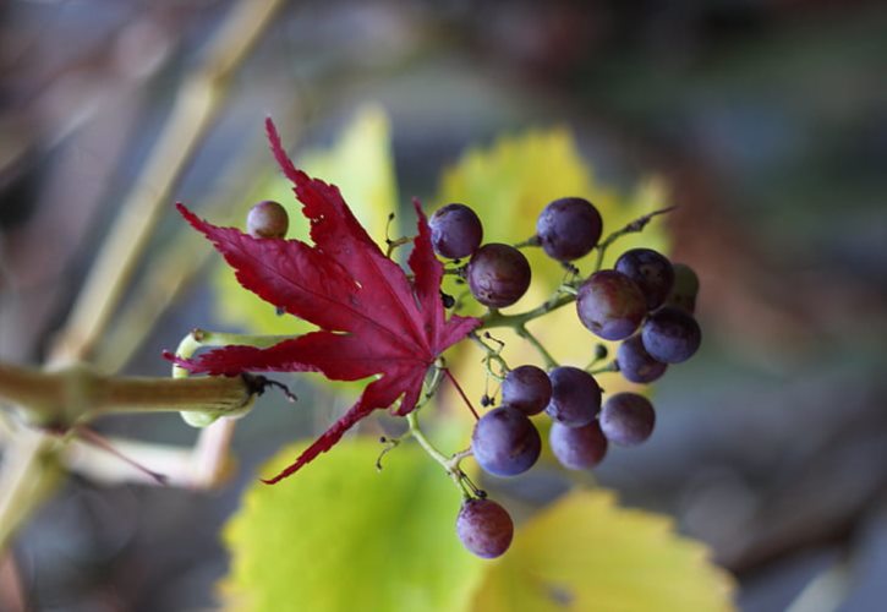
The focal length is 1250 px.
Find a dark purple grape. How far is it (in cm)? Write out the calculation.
Pixel: (505, 442)
Edge pixels: (481, 419), (531, 466)
Size in the image = √((531 − 481)² + (466 − 419)²) = 69 px
True size ≈ 1.1 cm
Depth = focal length × true size / size in the image = 1250 × 1.1 / 69 = 19.9 cm
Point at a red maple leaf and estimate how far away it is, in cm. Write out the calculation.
Pixel: (338, 305)
Edge pixels: (176, 205), (421, 388)
Size in the image = √((421 − 176)² + (388 − 205)²) = 306 px
True size ≈ 4.9 cm
Depth = focal length × true size / size in the image = 1250 × 4.9 / 306 = 20.0 cm
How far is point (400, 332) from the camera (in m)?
0.206
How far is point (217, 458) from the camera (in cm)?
27.3
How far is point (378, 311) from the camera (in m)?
0.205
